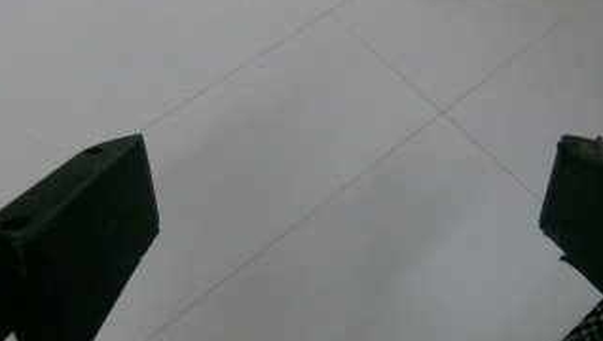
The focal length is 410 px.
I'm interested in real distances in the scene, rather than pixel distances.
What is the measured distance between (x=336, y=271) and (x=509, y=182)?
0.091 m

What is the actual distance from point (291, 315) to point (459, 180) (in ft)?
0.325

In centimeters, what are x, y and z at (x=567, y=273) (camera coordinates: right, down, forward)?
(11.4, 4.4, 16.8)

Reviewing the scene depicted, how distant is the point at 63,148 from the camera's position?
22.0 cm

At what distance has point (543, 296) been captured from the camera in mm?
164

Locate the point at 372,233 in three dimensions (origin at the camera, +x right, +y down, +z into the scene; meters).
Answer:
(0.032, 0.029, 0.184)

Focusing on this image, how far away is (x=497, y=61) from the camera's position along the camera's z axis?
219 millimetres

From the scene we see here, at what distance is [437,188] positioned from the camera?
0.624ft

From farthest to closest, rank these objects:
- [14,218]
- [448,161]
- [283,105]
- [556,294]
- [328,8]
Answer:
[328,8], [283,105], [448,161], [556,294], [14,218]

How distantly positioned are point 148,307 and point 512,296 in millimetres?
155

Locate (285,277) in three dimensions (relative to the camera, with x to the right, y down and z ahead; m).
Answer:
(-0.007, 0.047, 0.179)

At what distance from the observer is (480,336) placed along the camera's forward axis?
16.0cm

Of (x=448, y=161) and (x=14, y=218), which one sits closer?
(x=14, y=218)

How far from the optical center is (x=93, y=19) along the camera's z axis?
26.0cm

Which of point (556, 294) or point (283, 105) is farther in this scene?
point (283, 105)

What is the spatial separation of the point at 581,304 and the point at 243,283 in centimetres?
14.3

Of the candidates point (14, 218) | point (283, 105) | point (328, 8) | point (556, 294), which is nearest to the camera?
point (14, 218)

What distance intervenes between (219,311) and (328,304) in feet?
0.155

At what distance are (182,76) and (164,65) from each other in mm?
15

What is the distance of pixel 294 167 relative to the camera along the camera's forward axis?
0.202 metres

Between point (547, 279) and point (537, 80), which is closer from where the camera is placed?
point (547, 279)

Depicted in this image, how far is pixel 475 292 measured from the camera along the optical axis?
0.168m

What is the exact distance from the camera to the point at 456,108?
0.683 feet
